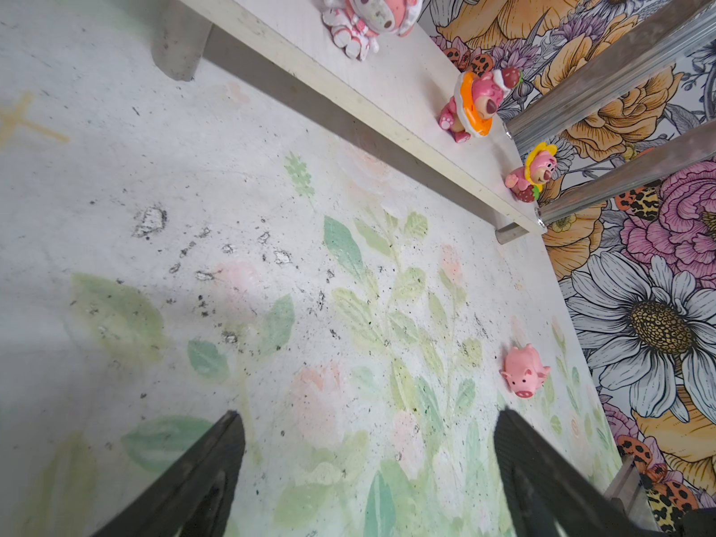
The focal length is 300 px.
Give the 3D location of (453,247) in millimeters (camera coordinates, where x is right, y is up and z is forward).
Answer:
(116, 25, 360)

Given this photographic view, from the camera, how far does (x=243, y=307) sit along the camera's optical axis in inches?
6.64

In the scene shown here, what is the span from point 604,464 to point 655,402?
0.737 feet

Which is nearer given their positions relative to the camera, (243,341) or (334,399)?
(243,341)

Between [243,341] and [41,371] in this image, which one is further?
[243,341]

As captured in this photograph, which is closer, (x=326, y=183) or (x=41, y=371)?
(x=41, y=371)

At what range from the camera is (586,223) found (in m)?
0.700

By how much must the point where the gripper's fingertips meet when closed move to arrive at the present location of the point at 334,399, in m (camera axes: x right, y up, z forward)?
(-0.018, -0.027, 0.092)

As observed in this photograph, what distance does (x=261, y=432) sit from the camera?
15.5 centimetres

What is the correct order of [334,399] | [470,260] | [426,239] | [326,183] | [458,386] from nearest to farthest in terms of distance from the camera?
[334,399], [326,183], [458,386], [426,239], [470,260]

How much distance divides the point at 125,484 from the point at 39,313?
0.067 meters

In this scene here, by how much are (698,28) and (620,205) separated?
13.35 inches

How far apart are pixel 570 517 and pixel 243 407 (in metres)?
0.136

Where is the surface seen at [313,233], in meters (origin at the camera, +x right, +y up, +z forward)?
(-0.032, 0.024, 0.219)

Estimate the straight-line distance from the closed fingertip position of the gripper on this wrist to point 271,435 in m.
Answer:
0.084

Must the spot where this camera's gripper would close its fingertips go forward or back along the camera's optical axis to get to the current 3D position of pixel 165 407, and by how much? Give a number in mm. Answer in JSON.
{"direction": "forward", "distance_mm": 38}

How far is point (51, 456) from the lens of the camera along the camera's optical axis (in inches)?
4.30

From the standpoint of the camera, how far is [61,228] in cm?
12.9

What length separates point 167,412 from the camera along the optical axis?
5.25 inches

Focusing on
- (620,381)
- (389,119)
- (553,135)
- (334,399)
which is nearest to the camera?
(334,399)

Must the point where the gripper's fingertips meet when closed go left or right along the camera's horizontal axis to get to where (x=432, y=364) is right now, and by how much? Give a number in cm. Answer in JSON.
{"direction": "right", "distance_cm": 6.1}

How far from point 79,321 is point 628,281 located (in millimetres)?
859

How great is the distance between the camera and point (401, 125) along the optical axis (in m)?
0.224

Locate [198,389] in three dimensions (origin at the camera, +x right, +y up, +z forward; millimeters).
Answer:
(-73, -51, 143)

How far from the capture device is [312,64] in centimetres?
17.6

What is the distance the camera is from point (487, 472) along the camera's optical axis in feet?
0.868

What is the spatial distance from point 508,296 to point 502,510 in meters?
0.247
